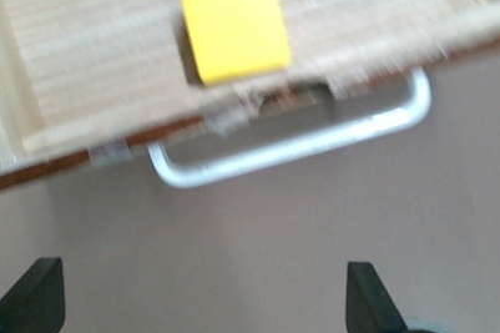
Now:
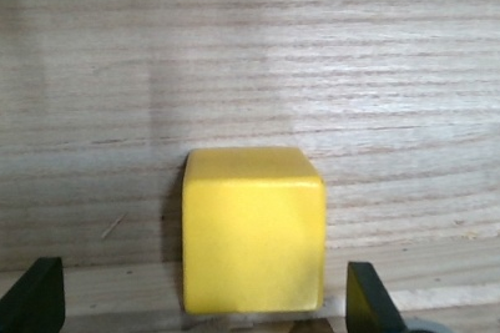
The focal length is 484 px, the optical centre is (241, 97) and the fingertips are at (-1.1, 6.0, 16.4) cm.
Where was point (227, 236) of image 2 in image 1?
[215, 24]
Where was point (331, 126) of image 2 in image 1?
out of view
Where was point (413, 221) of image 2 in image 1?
[361, 20]
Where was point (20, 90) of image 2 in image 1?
out of view
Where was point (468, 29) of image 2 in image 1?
out of view
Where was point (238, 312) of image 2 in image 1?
[237, 78]
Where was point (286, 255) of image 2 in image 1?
[257, 29]
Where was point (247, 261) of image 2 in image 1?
[232, 38]
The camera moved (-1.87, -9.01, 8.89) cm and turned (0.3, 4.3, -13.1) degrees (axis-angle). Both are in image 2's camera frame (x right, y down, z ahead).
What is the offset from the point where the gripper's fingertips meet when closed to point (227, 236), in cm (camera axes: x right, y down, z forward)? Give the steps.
Match in image 1: (215, 24)
Lens distortion: small
With the camera's turn undone = (215, 24) rotated by (-0.3, -4.3, 13.1) degrees = (196, 18)
Parallax in y = 18 - 236 = -218 px
Pixels from centre = 18 - 97 = -79 px
Depth = (focal length * move down - pixels from centre * move ahead) / parallax = (484 * (-9.01) - (-79) * 8.89) / (-218) = (-4360.84 - (-702.31)) / (-218) = -3658.53 / (-218) = 16.8 cm
Right of the camera = (x - centre x) * depth / focal length = (227 - 241) * 16.8 / 484 = -0.5 cm
Down from the camera = (y - centre y) * depth / focal length = (236 - 97) * 16.8 / 484 = 4.8 cm
Offset = (right, down, depth) - fingertips = (-0.5, 4.8, 16.8) - (-1.1, 6.0, 16.4) = (0.6, -1.2, 0.4) cm
Between the fingers? maybe
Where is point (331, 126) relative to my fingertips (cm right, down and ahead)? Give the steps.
Match in image 1: out of view, so can't triangulate
Depth by eye ≈ 21.7 cm
Right of the camera = (x - centre x) * depth / focal length = (331 - 241) * 21.7 / 484 = 4.0 cm
Down from the camera = (y - centre y) * depth / focal length = (126 - 97) * 21.7 / 484 = 1.3 cm
Offset = (right, down, depth) - fingertips = (4.0, 1.3, 21.7) - (-1.1, 6.0, 16.4) = (5.1, -4.7, 5.3) cm
Between the fingers? no
